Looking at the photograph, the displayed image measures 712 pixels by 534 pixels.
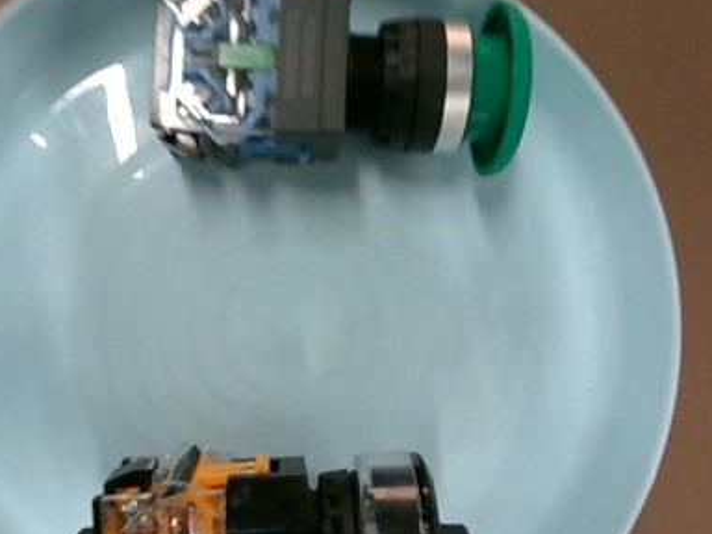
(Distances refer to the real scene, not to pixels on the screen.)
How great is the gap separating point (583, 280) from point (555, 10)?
70 mm

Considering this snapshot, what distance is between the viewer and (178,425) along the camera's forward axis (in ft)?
0.56

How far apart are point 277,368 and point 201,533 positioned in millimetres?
48

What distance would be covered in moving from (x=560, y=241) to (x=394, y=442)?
6.5 cm

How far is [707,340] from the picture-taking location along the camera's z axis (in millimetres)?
193

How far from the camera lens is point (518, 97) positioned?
0.504ft

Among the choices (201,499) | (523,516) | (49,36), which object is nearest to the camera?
(201,499)

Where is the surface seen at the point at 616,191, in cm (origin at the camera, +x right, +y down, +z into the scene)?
(6.2, -1.8, 17.5)

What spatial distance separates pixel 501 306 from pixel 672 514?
0.07m

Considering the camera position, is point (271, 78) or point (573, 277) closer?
point (271, 78)

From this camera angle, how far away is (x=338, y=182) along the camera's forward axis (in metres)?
0.18

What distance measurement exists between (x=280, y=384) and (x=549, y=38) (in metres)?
0.10

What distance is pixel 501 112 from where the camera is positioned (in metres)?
0.16

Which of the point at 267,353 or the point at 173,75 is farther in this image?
the point at 267,353

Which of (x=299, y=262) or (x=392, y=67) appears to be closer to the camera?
(x=392, y=67)

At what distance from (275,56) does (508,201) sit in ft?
0.23

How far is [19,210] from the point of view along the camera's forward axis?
0.537 ft

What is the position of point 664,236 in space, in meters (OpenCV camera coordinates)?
(0.072, -0.007, 0.171)

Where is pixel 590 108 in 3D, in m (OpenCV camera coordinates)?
(0.055, -0.037, 0.171)

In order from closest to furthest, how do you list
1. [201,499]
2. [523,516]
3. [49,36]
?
[201,499] < [49,36] < [523,516]

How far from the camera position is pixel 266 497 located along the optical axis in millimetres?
138

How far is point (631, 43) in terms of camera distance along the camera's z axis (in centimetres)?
19.2

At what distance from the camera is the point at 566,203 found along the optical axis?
0.18 m
